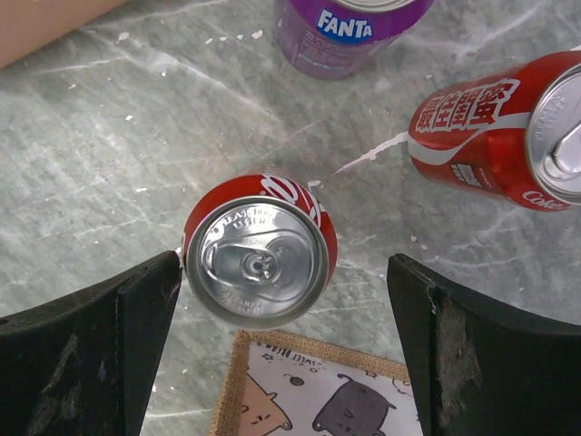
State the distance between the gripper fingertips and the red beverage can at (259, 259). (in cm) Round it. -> Estimated at 2 centimetres.
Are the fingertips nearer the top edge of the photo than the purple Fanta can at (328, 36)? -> No.
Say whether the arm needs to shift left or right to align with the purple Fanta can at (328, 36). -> Pretty sure it's right.
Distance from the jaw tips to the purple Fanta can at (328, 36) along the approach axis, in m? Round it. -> About 0.06 metres.
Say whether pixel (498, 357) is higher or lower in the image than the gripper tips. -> In the image, pixel (498, 357) appears lower than the gripper tips.
